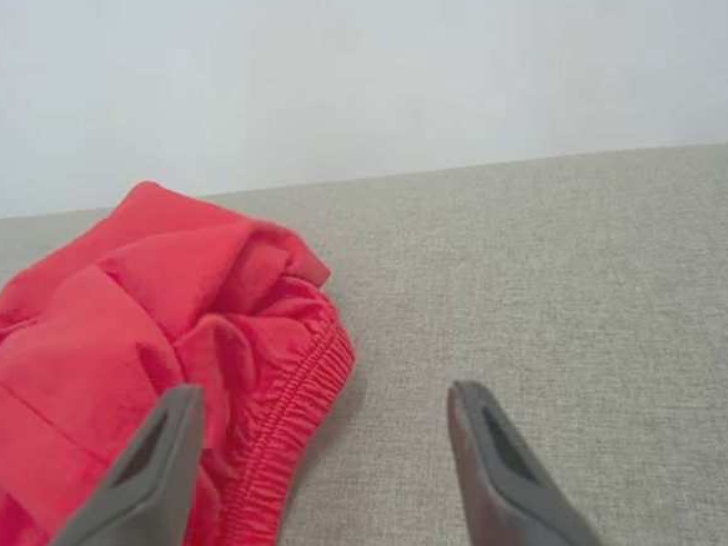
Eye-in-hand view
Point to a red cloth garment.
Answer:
70,412
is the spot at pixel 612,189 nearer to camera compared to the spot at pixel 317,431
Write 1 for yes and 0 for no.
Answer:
0
